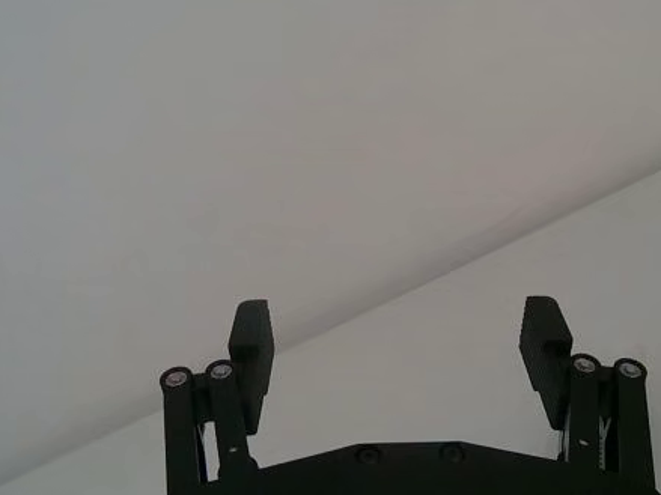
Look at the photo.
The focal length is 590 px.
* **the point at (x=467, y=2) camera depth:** 36.4cm
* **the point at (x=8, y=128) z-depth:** 30.6cm
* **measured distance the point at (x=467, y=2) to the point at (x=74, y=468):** 35.9cm
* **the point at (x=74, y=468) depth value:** 33.9cm
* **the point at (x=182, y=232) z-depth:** 35.6cm
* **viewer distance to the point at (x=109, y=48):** 30.8cm
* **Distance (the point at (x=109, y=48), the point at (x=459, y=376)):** 24.3cm
